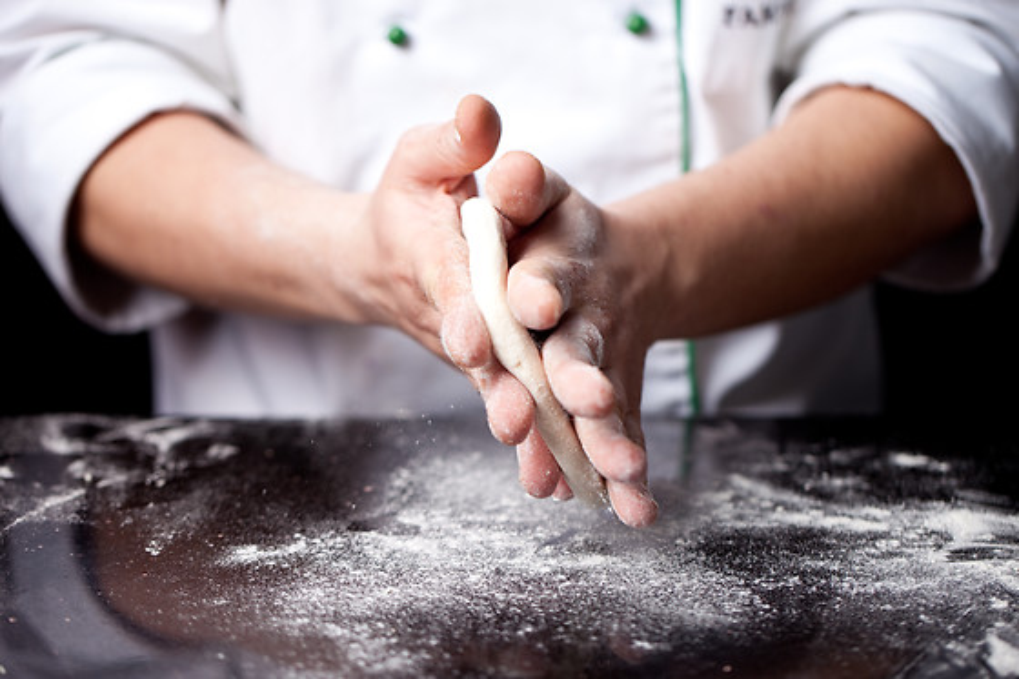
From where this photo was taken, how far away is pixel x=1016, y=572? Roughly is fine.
0.61 m

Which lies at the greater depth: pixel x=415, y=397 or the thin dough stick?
pixel x=415, y=397

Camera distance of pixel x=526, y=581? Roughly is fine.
0.60 m

